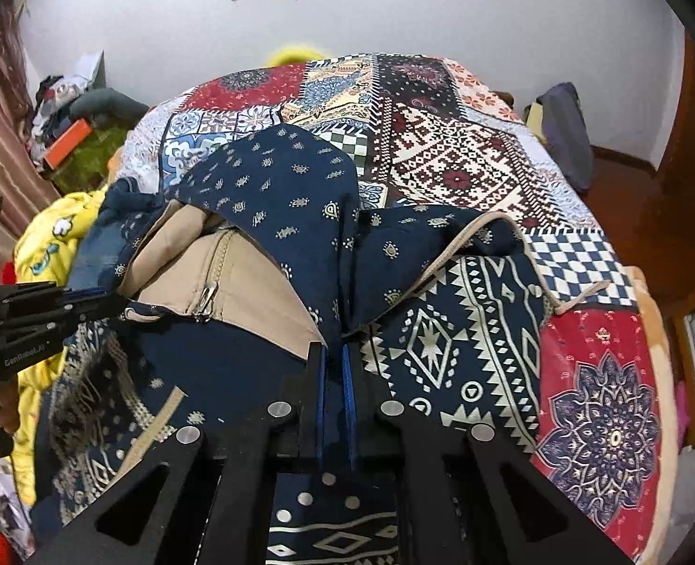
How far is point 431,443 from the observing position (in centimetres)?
6.5

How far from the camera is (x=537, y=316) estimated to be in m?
0.149

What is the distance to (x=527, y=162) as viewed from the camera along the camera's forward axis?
31.6 centimetres

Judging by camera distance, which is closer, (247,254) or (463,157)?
(247,254)

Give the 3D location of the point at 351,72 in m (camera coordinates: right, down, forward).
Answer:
(0.014, -0.369, 0.414)

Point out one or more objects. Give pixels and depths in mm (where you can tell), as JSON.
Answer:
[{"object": "dark bag", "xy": [569, 129]}, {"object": "bedspread", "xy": [456, 157], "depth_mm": 327}, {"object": "garment", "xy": [290, 181]}]

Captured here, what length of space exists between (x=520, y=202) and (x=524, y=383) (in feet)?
0.759

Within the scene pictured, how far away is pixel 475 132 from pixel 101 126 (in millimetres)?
1605

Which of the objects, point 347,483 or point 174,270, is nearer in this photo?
point 347,483

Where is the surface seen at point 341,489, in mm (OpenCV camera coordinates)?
(-1, 114, 130)

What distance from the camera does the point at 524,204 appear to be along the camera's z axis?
0.275m

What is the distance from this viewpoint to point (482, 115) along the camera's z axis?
370 millimetres

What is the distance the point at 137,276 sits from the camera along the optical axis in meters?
0.182

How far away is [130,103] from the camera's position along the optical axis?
0.949m

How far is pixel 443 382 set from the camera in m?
0.142

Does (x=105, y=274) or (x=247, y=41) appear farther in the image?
(x=247, y=41)

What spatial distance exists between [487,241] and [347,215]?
9.1 centimetres

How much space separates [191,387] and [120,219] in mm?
355
